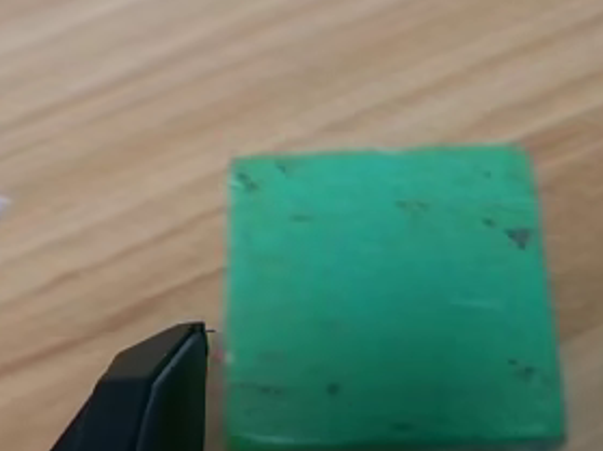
Seen from the camera, the point at (575, 262) lies at a depth of 14.7 cm.
The depth of the point at (20, 100) is 17.4 cm.
The point at (173, 251) sits 15.5 cm from the camera.
Along the camera's viewing axis, the point at (122, 171) is 16.4 cm out.
From the lens, the point at (420, 137) is about 16.3 cm away.
From the viewpoint of this photo, the point at (560, 277) is 14.6 cm away.
